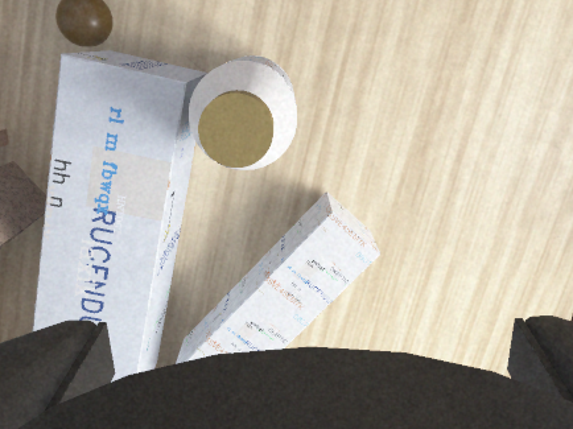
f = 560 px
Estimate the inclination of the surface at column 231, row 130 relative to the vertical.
90 degrees
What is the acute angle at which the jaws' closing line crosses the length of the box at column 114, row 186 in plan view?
76 degrees
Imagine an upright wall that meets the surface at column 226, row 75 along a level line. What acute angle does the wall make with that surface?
25 degrees
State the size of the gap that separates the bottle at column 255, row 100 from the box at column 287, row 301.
51 millimeters
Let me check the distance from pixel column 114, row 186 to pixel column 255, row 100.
104 millimeters
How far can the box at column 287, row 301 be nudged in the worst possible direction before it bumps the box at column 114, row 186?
16 millimeters
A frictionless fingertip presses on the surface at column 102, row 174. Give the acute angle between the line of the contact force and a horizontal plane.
90 degrees
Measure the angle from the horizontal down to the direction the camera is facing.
72 degrees
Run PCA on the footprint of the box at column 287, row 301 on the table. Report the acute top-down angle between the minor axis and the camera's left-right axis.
43 degrees
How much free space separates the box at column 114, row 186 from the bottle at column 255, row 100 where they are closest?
5 millimeters
